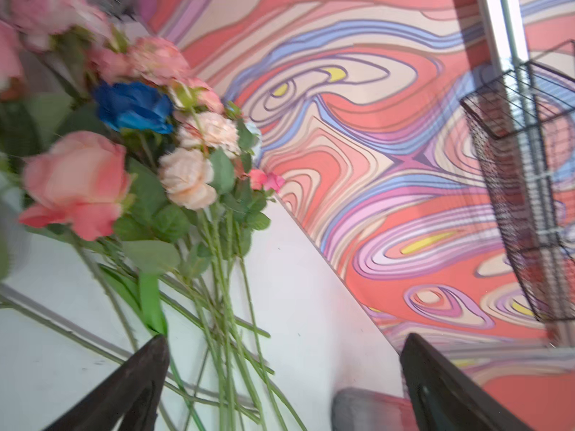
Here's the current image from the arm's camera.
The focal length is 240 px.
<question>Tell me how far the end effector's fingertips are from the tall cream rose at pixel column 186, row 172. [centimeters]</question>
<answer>21.7cm</answer>
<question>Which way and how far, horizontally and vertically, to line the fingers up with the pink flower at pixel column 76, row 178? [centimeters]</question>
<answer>left by 15.1cm; up by 2.9cm</answer>
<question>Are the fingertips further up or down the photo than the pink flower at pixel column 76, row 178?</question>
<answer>down</answer>
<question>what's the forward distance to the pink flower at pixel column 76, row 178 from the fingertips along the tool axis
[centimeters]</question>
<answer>10.8cm</answer>
